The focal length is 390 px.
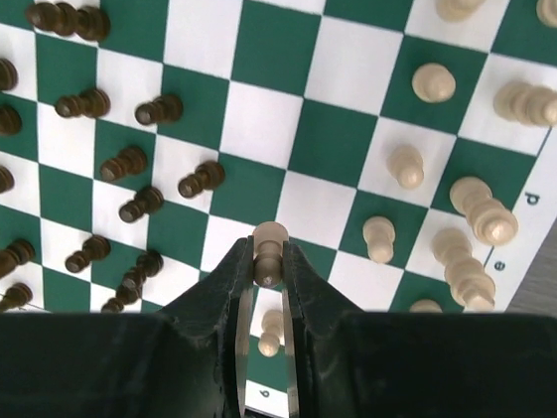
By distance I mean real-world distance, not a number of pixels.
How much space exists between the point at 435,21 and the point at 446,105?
0.119 feet

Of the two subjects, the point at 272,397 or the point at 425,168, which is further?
the point at 272,397

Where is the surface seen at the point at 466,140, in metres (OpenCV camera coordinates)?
(0.087, -0.032, 0.179)

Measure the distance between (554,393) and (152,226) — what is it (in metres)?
0.222

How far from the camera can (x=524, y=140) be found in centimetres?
17.5

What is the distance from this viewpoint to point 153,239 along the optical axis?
0.233 meters

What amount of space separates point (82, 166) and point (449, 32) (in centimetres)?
20.3

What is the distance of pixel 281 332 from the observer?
0.742 ft

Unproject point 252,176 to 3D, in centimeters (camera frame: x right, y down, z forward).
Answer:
(-1.4, -1.7, 20.6)

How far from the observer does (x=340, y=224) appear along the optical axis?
206 mm

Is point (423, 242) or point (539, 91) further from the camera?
point (423, 242)

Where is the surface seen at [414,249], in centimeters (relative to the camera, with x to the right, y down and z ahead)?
(7.1, 2.1, 20.3)

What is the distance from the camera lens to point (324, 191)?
0.201 metres

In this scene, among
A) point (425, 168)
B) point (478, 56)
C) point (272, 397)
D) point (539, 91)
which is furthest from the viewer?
point (272, 397)

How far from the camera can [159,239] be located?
23.2 cm

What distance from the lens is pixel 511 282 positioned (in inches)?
7.86

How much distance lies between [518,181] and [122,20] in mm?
207

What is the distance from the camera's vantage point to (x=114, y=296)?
25.5 centimetres

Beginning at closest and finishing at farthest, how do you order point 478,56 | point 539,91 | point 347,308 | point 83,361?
point 83,361 < point 347,308 < point 539,91 < point 478,56

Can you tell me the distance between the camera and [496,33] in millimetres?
162

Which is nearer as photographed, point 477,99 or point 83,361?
point 83,361

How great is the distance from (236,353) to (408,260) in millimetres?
144

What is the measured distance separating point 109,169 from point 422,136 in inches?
6.03
